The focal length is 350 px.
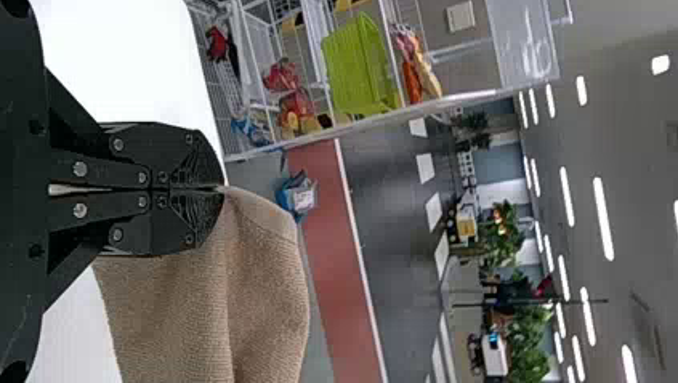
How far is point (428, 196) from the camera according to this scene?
6.82 meters

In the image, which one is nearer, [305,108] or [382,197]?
[305,108]

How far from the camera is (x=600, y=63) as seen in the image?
181.8 centimetres

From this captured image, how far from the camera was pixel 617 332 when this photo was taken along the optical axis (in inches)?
214.54

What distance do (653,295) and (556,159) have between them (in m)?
4.32

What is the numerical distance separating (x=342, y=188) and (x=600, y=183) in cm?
441.5

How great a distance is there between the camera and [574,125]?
5.93m

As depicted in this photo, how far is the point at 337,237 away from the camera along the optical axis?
2.73m

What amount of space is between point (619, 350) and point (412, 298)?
387.3cm

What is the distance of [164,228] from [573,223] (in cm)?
859.4

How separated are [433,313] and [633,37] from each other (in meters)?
4.64

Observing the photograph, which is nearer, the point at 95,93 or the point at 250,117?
the point at 95,93

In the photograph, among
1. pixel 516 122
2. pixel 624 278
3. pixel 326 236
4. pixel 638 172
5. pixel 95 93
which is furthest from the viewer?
pixel 516 122

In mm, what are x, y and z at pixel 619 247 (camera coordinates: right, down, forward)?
(3945, 790, 4823)

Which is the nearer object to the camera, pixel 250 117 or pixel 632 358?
pixel 250 117

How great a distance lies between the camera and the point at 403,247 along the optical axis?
175.73 inches

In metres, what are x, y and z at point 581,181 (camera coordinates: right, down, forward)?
(4.292, -0.171, 6.086)

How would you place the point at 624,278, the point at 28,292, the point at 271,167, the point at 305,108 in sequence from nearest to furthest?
the point at 28,292 → the point at 305,108 → the point at 271,167 → the point at 624,278

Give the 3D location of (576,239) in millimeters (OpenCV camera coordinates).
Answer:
(4888, 991, 7081)

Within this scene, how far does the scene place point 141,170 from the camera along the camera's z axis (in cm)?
14.0

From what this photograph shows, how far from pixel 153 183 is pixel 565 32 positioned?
1944 mm

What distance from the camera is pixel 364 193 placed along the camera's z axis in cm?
352.8

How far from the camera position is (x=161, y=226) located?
148mm
